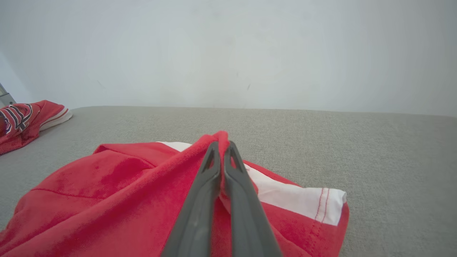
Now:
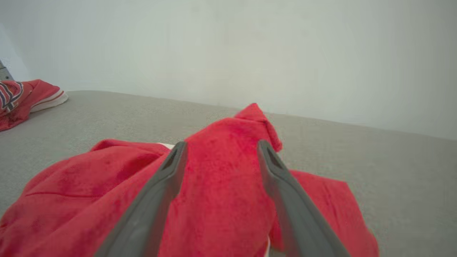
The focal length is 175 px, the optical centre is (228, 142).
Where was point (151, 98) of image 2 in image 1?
[149, 107]
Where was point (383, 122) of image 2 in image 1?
[368, 107]
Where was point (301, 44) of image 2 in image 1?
[282, 43]
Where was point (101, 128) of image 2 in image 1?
[106, 137]
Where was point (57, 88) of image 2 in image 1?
[62, 107]
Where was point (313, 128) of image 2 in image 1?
[298, 118]
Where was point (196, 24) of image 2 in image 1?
[184, 35]
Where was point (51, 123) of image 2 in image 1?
[61, 138]
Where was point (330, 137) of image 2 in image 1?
[313, 124]
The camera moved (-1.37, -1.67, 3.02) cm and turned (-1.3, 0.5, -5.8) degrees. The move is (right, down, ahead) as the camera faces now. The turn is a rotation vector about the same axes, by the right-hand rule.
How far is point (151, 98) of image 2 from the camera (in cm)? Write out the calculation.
Match in image 1: (149, 107)
Lens distortion: small
Without the rotation = (149, 107) rotated by (1.3, -0.5, 5.8) degrees = (151, 95)
Parallax in y = 95 − 98 = -3 px, too small to triangulate
Depth by eye ≈ 42.2 cm
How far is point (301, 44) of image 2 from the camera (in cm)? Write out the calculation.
Match in image 1: (282, 43)
Lens distortion: small
Without the rotation = (282, 43) rotated by (1.3, -0.5, 5.8) degrees = (291, 44)
Parallax in x = 291 − 301 = -10 px
Pixels from centre = 291 − 228 = 63 px
Depth = (focal length × move right − pixels from centre × move ahead) ÷ parallax = (175 × (-1.37) − 63 × 3.02) ÷ (-10) = (-239.75 − 190.26) ÷ (-10) = -430.01 ÷ (-10) = 43.0 cm
